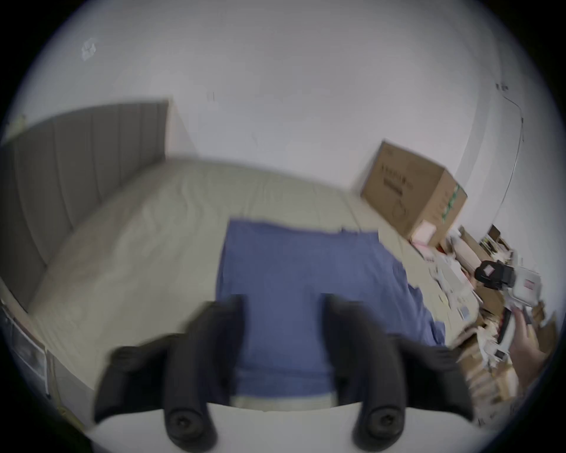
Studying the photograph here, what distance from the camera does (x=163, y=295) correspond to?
0.251 metres

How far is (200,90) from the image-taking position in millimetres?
703

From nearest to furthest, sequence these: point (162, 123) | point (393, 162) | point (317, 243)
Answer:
1. point (317, 243)
2. point (162, 123)
3. point (393, 162)

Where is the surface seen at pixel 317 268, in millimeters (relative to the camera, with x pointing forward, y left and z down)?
(446, -95, 113)

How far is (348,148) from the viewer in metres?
1.084

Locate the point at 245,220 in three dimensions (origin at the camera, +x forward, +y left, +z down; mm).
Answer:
(528, 120, -22)

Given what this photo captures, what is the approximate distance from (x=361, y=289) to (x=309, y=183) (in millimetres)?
816

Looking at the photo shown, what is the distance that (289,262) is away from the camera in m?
0.436

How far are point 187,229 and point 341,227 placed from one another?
22.86 inches

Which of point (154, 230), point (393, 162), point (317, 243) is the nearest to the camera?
point (154, 230)

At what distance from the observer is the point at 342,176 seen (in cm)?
121.7

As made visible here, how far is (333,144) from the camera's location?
1.056 metres

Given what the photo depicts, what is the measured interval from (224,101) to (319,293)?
1.091m

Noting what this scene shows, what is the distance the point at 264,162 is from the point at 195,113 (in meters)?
0.570

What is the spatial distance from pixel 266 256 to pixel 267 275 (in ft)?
0.208

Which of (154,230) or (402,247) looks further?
(402,247)

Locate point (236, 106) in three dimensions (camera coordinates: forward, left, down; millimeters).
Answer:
(819, 282, -727)

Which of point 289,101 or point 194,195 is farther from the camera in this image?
point 289,101

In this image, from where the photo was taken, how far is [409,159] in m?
0.832

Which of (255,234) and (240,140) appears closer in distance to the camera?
(255,234)

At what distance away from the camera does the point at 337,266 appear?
476 millimetres

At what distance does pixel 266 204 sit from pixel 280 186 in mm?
256

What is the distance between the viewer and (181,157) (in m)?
0.892
